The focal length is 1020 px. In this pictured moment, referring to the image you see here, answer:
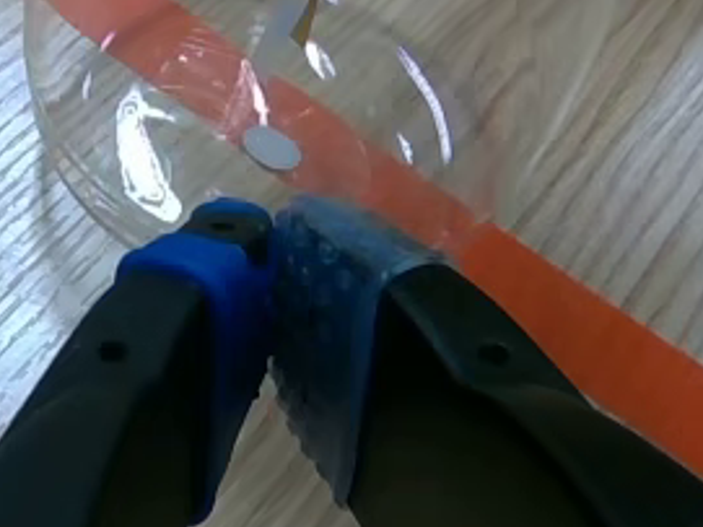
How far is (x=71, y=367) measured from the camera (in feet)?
0.288

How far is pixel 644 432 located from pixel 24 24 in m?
0.141

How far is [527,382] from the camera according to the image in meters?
0.091

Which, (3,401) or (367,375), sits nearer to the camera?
(367,375)

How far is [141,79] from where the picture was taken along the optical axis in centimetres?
18.2

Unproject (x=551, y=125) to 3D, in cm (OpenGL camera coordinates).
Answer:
(3.9, 2.8, -21.1)

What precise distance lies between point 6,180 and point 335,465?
100 mm

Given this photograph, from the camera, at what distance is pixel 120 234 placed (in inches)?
6.83

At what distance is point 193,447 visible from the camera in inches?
4.28

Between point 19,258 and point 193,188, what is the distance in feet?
0.117

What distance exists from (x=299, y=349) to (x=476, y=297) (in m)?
0.027

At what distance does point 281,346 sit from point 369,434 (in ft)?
0.066

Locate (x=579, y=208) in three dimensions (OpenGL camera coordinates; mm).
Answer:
(45, 11, -213)

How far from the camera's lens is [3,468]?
74 millimetres

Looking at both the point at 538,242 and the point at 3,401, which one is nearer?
the point at 3,401

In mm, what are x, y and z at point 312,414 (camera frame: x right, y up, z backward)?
(-5, -18, -122)

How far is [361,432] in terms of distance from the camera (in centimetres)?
11.1

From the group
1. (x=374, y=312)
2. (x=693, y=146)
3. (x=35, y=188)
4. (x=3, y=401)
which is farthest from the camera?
(x=693, y=146)

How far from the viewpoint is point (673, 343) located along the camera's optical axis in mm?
201

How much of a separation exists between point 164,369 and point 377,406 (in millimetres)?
27

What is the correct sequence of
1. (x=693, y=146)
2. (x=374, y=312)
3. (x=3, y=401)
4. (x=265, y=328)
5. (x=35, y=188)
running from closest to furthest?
(x=374, y=312) → (x=265, y=328) → (x=3, y=401) → (x=35, y=188) → (x=693, y=146)

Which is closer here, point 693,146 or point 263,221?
point 263,221

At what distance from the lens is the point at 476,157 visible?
0.203m
